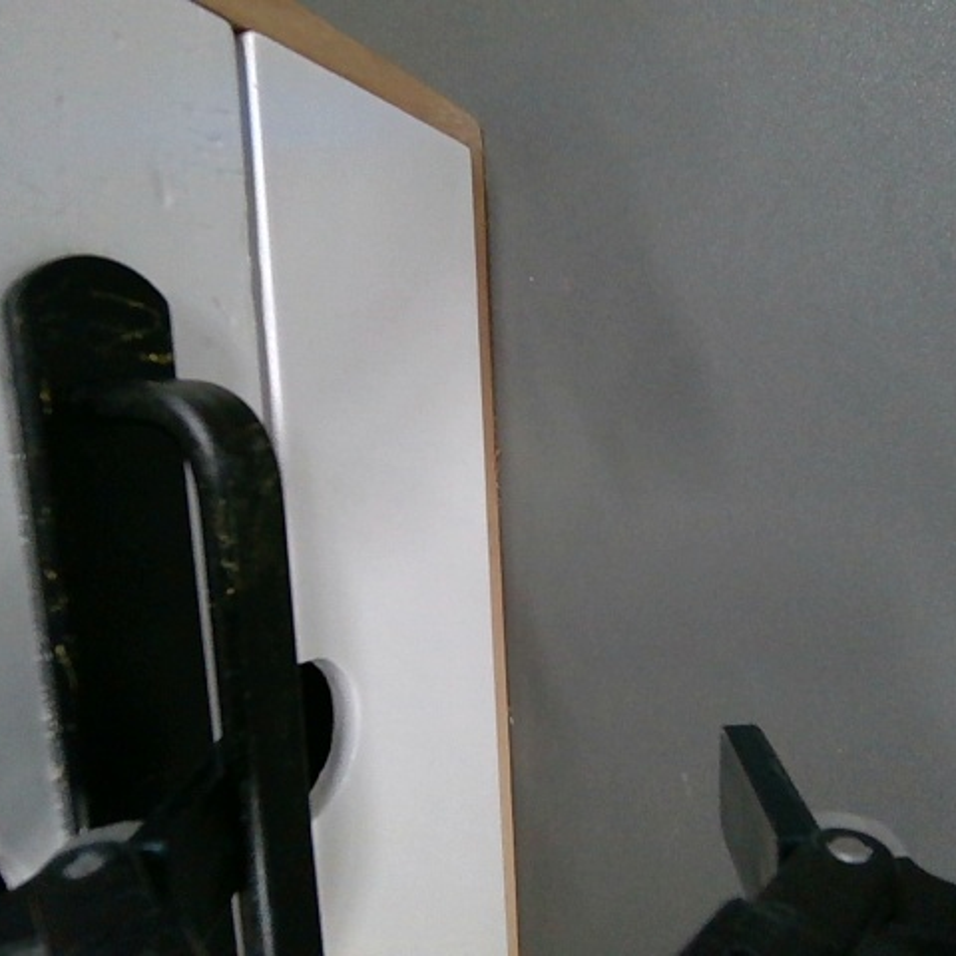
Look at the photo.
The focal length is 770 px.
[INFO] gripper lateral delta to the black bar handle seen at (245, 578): 3.8 cm to the left
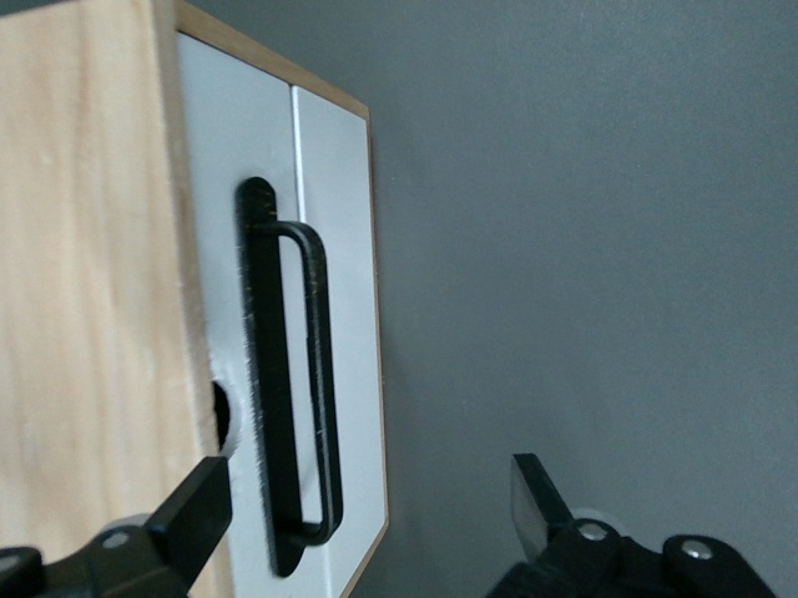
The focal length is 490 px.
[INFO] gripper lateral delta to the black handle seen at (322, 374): 2.8 cm to the left
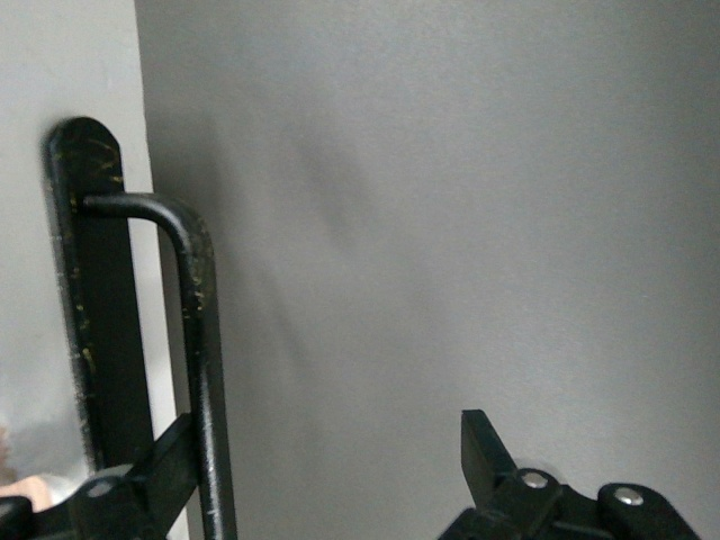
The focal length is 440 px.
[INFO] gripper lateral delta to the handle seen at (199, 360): 3.7 cm to the left
